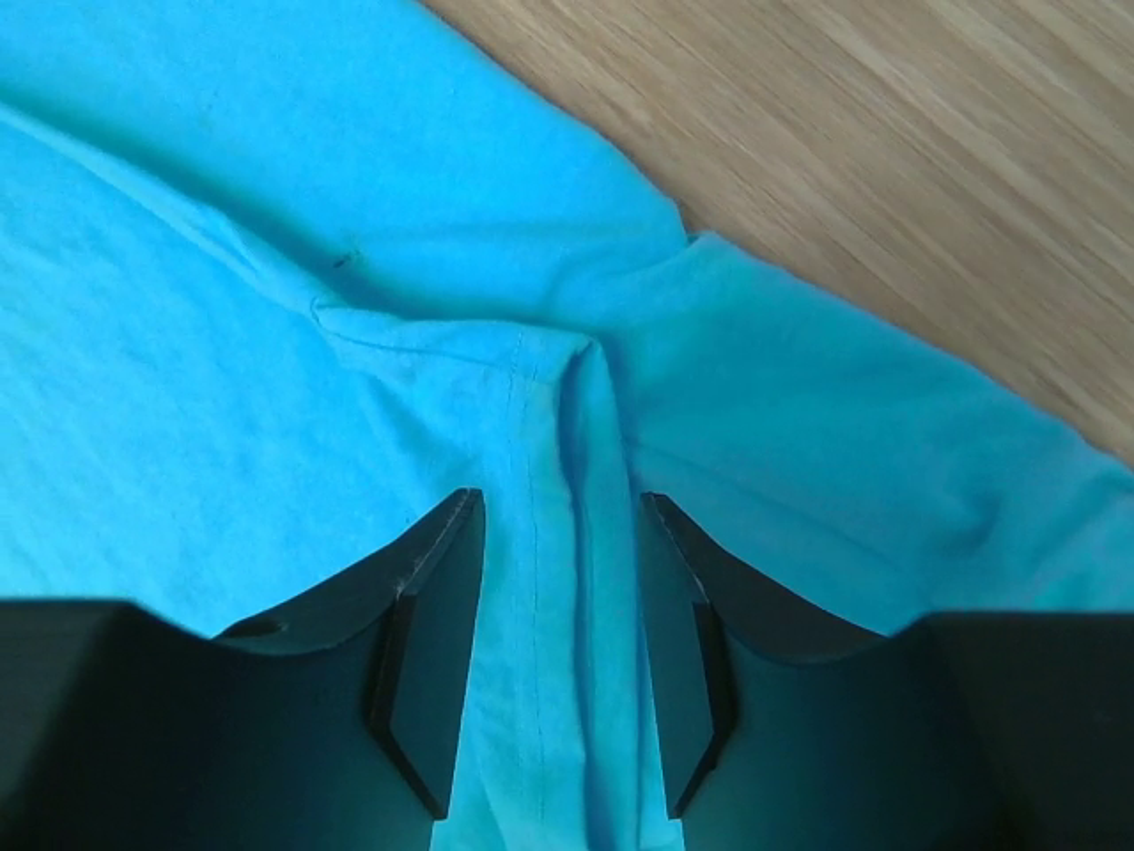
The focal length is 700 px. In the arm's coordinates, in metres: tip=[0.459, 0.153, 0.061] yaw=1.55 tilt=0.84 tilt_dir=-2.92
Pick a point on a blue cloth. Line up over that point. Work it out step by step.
Blue cloth: pixel (328, 282)
Where the gripper would land: (590, 487)
Gap right in the image ≈ -0.079 m
Gap up in the image ≈ 0.055 m
Image right, in the arm's axes = (cos(yaw), sin(yaw)) = (cos(1.55), sin(1.55)) = (0.021, 1.000)
Image up, in the arm's axes = (-sin(yaw), cos(yaw)) = (-1.000, 0.021)
Move = gap right × image right + gap up × image up = -0.079 × (0.021, 1.000) + 0.055 × (-1.000, 0.021) = (-0.057, -0.078) m
Goal = tip + move = (0.459, 0.153) + (-0.057, -0.078) = (0.402, 0.075) m
Length of the move = √((-0.057)² + (-0.078)²) = 0.097 m
Lined up to begin with (within 0.02 m)? 0.097 ≥ 0.02, so no
